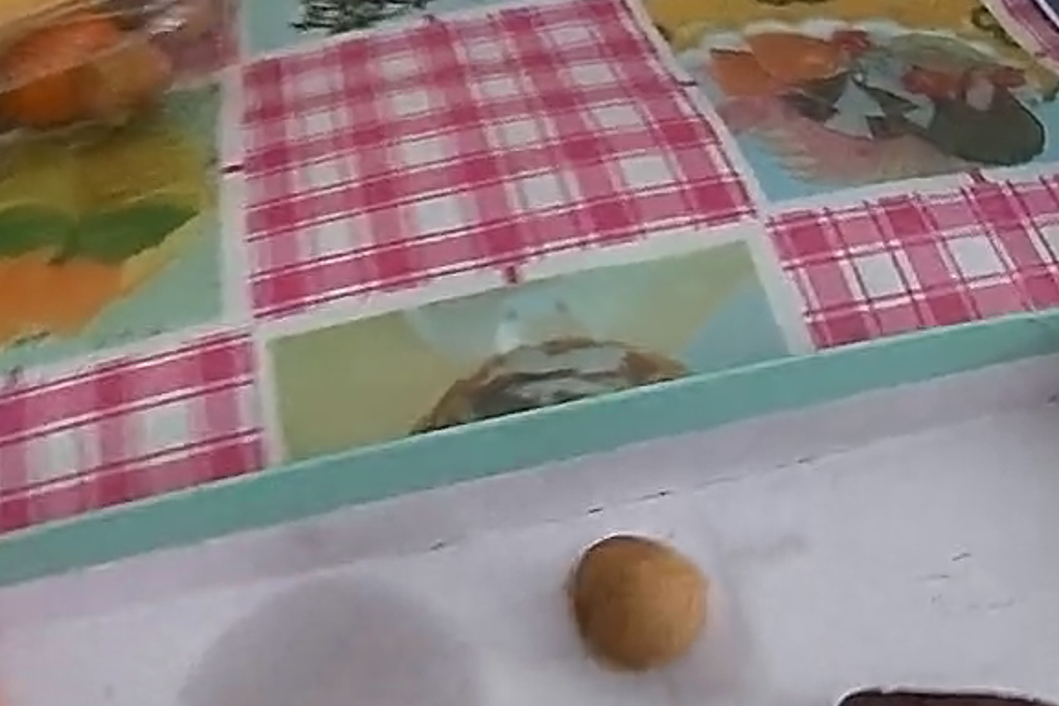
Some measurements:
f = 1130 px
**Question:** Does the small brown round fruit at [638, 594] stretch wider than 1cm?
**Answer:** yes

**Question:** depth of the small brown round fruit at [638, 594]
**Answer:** approx. 19.3cm

